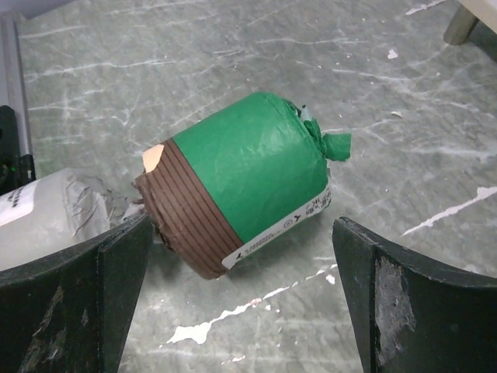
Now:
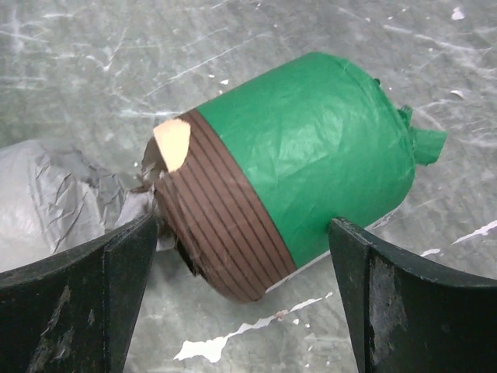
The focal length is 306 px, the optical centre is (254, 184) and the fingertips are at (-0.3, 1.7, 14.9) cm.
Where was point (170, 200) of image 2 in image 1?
[146, 192]
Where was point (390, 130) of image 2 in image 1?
[297, 134]
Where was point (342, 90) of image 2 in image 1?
[262, 112]
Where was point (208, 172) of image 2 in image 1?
[171, 172]
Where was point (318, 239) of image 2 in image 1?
[254, 217]
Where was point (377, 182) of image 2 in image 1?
[290, 170]
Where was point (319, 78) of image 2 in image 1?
[250, 106]
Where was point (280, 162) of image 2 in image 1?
[218, 161]
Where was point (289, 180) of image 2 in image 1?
[224, 172]
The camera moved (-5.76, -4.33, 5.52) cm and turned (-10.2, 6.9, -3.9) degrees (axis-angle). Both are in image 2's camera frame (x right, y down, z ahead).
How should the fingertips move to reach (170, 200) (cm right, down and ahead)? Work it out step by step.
Match in image 1: (146, 192)
Lens distortion: small
Corrected for the turn = (146, 192) rotated by (10.2, -6.9, 3.9) degrees = (102, 127)
Disparity in y = 127 - 200 = -73 px
Pixels from centre = 127 - 184 = -57 px
Depth = (focal length * move down - pixels from centre * move ahead) / disparity = (306 * (-4.33) - (-57) * 5.52) / (-73) = (-1324.98 - (-314.64)) / (-73) = -1010.34 / (-73) = 13.8 cm
Right of the camera = (x - centre x) * depth / focal length = (170 - 254) * 13.8 / 306 = -3.8 cm
Down from the camera = (y - centre y) * depth / focal length = (200 - 184) * 13.8 / 306 = 0.7 cm
Offset = (right, down, depth) - fingertips = (-3.8, 0.7, 13.8) - (-0.3, 1.7, 14.9) = (-3.5, -1.0, -1.1) cm
Would the fingertips close on that exact spot? maybe
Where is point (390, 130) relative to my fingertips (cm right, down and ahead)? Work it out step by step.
Match in image 1: (297, 134)
Lens distortion: small
Corrected for the turn = (297, 134) rotated by (10.2, -6.9, 3.9) degrees = (266, 79)
Disparity in x = 266 - 390 = -124 px
Pixels from centre = 266 - 254 = 12 px
Depth = (focal length * move right - pixels from centre * move ahead) / disparity = (306 * (-5.76) - 12 * 5.52) / (-124) = (-1762.56 - 66.24) / (-124) = -1828.8 / (-124) = 14.7 cm
Right of the camera = (x - centre x) * depth / focal length = (390 - 254) * 14.7 / 306 = 6.5 cm
Down from the camera = (y - centre y) * depth / focal length = (130 - 184) * 14.7 / 306 = -2.6 cm
Offset = (right, down, depth) - fingertips = (6.5, -2.6, 14.7) - (-0.3, 1.7, 14.9) = (6.8, -4.3, -0.2) cm
Would the fingertips close on that exact spot? no
